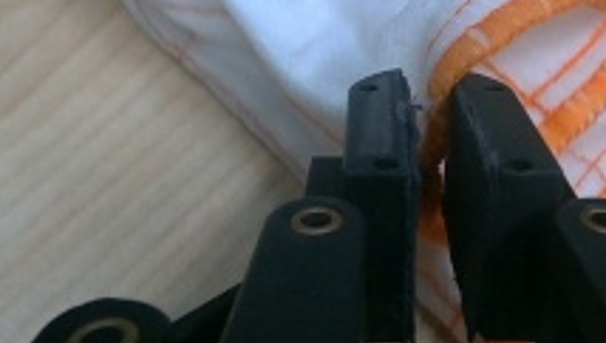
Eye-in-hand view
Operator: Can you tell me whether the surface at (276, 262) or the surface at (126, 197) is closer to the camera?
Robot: the surface at (276, 262)
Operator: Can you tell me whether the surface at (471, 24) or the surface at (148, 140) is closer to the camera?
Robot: the surface at (471, 24)
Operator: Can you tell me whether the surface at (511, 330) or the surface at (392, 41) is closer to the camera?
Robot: the surface at (511, 330)
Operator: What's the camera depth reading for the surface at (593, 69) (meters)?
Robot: approx. 0.117 m
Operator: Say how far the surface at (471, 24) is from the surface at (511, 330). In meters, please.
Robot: approx. 0.045 m
